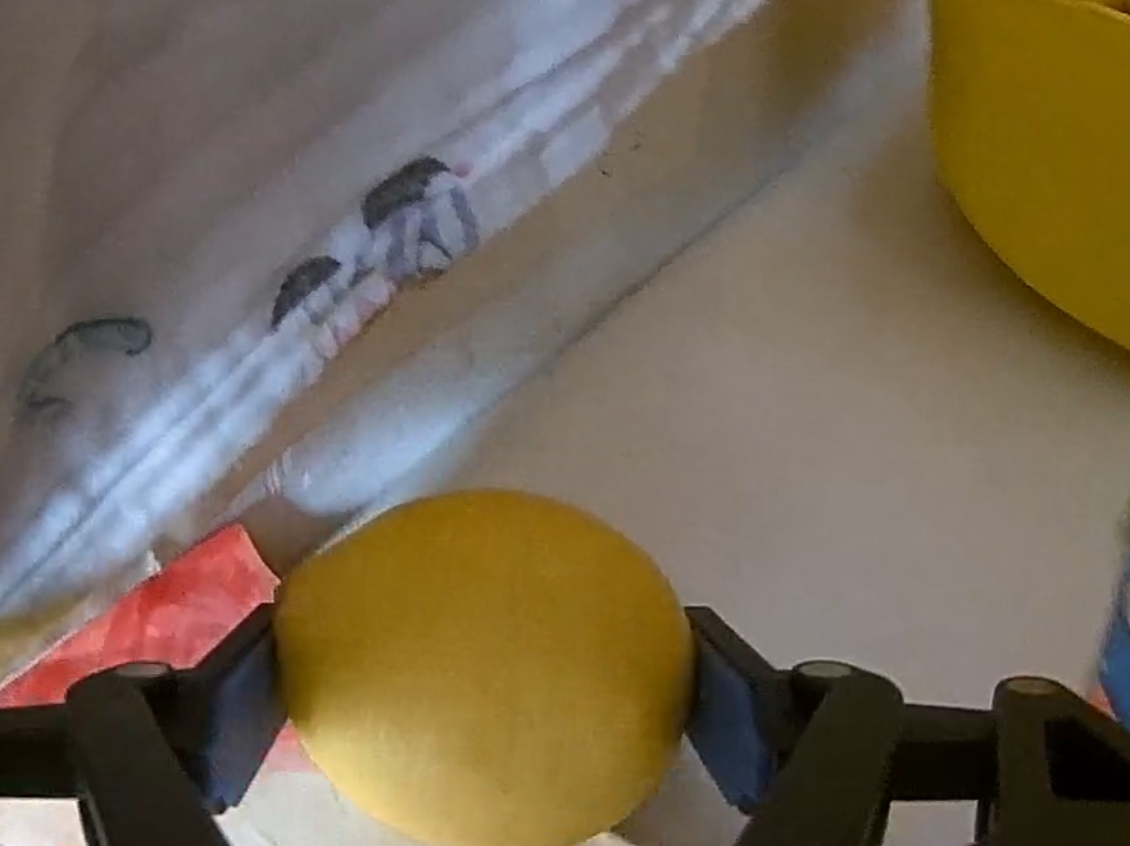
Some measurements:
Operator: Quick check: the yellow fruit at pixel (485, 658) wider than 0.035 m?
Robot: Yes
